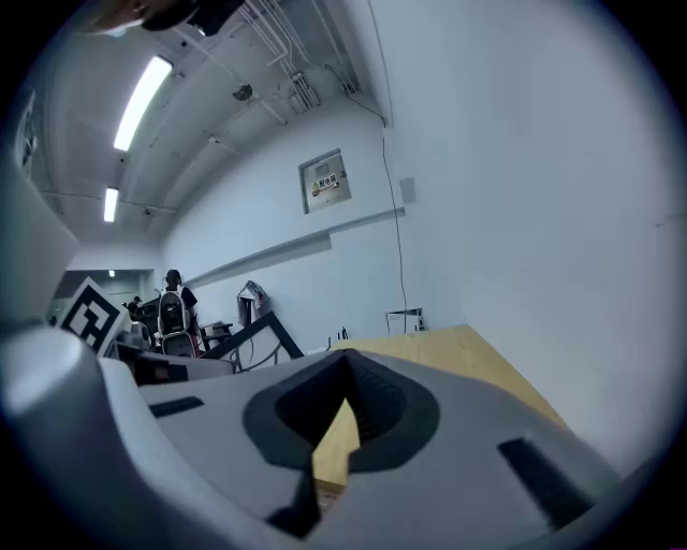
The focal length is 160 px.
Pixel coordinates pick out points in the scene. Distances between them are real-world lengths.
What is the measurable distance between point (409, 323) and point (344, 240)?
0.829 m

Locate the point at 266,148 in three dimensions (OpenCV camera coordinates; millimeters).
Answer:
(-939, -1477, 1561)

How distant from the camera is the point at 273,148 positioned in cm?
152.9

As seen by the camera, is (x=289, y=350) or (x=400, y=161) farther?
(x=400, y=161)

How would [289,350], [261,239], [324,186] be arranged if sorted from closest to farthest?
[289,350], [324,186], [261,239]

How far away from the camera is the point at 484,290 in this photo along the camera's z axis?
41.6 centimetres

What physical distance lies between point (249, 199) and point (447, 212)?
6.376 ft

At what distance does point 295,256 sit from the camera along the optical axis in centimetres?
157.5

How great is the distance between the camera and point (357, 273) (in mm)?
1303

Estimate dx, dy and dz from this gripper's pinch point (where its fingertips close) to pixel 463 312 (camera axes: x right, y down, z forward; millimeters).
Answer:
(524, 124, 501)

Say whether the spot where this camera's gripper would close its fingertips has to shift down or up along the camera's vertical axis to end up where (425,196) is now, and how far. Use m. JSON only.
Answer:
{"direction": "up", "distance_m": 0.494}

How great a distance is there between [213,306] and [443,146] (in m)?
3.053

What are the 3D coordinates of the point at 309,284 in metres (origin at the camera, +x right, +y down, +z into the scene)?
(-0.337, 0.119, 1.525)

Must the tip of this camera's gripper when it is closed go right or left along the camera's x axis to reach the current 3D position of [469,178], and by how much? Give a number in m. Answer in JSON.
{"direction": "right", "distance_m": 0.377}

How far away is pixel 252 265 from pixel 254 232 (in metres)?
0.407

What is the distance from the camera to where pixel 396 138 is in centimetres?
101.5

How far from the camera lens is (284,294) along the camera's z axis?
162.0cm

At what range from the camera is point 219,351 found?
0.518 ft

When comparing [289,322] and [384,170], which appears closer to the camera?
[384,170]

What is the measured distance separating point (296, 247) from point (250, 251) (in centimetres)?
54.8

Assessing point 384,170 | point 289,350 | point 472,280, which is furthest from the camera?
point 384,170

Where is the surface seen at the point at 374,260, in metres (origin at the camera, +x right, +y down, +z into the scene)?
(0.229, -0.088, 1.258)

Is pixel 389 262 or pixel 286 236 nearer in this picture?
pixel 389 262

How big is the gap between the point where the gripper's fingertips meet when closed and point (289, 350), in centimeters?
15.5

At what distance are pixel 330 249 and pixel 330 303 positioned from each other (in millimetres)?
491

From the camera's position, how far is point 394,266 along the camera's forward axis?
1.209 meters

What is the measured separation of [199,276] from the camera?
2.053m
